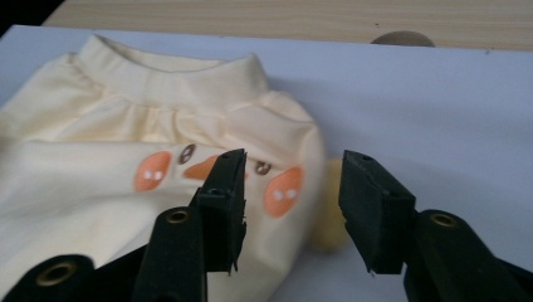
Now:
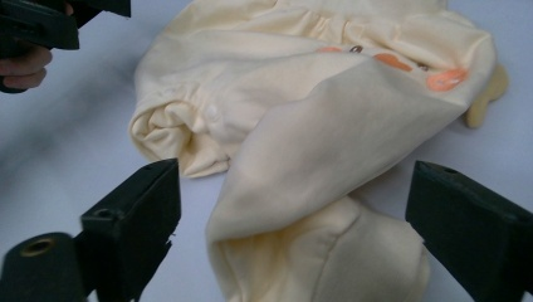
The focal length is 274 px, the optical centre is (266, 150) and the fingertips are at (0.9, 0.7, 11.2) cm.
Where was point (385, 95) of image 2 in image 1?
out of view
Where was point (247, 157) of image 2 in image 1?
out of view
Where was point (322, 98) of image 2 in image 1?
out of view
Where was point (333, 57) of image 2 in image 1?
[121, 210]
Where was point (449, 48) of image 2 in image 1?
[279, 146]
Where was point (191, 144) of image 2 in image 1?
out of view
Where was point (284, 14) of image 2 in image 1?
[106, 113]
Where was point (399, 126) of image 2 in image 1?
out of view
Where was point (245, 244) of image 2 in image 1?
out of view
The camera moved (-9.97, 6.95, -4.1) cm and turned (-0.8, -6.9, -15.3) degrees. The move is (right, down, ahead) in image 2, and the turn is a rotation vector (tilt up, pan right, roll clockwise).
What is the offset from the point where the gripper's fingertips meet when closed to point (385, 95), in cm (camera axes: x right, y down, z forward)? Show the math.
Match in image 1: out of view, so can't triangulate
Depth by eye: about 12.9 cm
Right of the camera = (x - centre x) * depth / focal length = (385 - 266) * 12.9 / 274 = 5.6 cm
Down from the camera = (y - centre y) * depth / focal length = (95 - 150) * 12.9 / 274 = -2.6 cm
Offset = (right, down, depth) - fingertips = (5.6, -2.6, 12.9) - (0.9, 0.7, 11.2) = (4.7, -3.3, 1.7) cm
If I closed now, would that point be between the fingertips? no
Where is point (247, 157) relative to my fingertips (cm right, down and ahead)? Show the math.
Match in image 1: out of view, so can't triangulate
Depth by eye: about 11.6 cm
Right of the camera = (x - centre x) * depth / focal length = (247 - 266) * 11.6 / 274 = -0.8 cm
Down from the camera = (y - centre y) * depth / focal length = (157 - 150) * 11.6 / 274 = 0.3 cm
Offset = (right, down, depth) - fingertips = (-0.8, 0.3, 11.6) - (0.9, 0.7, 11.2) = (-1.7, -0.4, 0.4) cm
If I closed now, would that point be between the fingertips? yes
